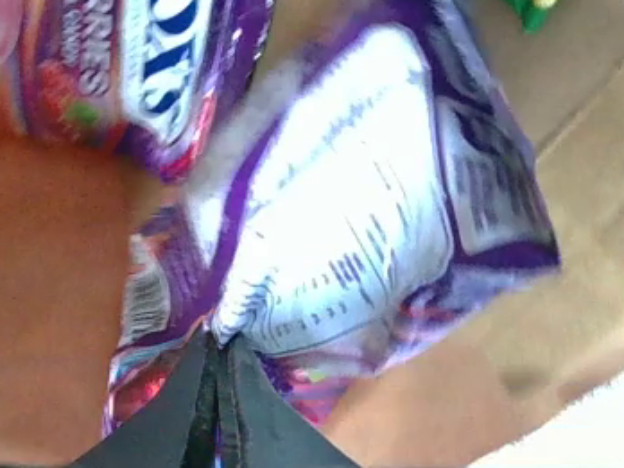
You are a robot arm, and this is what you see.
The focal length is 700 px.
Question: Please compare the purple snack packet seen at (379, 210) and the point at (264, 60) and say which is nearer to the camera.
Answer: The purple snack packet seen at (379, 210).

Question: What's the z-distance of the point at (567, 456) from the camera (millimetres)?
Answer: ~181 mm.

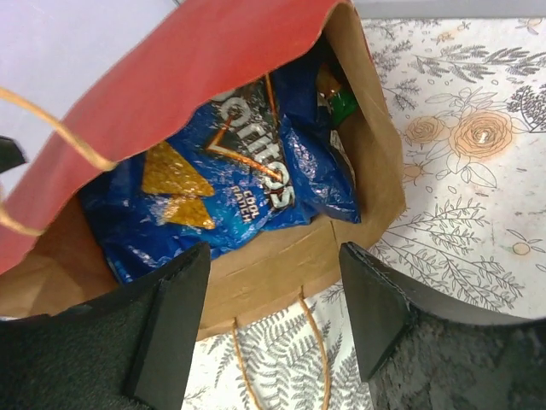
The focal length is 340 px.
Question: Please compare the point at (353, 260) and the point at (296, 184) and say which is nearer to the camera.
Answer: The point at (353, 260).

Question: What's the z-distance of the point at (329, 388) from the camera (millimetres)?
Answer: ~225 mm.

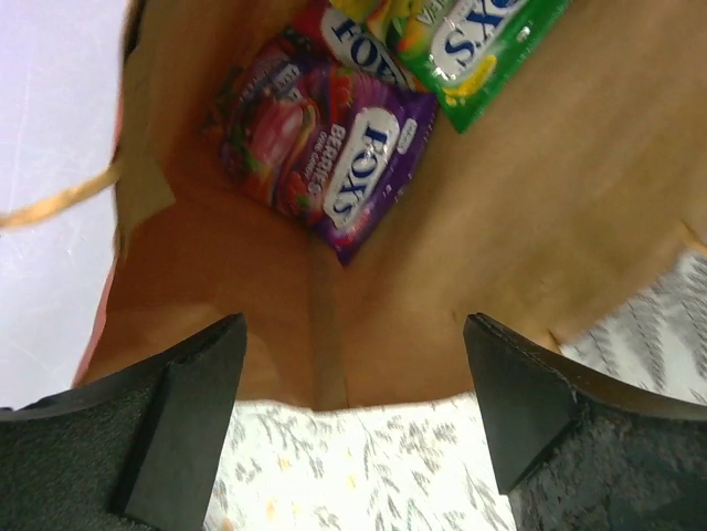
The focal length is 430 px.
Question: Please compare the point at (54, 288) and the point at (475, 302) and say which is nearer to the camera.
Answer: The point at (475, 302).

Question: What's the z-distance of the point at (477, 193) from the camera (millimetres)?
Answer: ~267 mm.

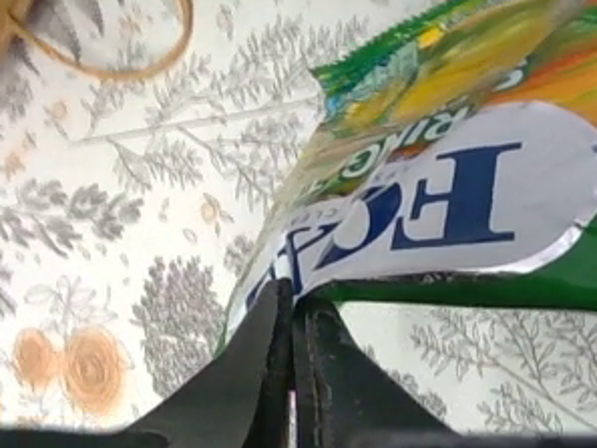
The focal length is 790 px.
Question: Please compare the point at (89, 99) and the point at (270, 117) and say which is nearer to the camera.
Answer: The point at (270, 117).

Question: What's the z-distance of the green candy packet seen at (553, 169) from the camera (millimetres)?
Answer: ~114 mm.

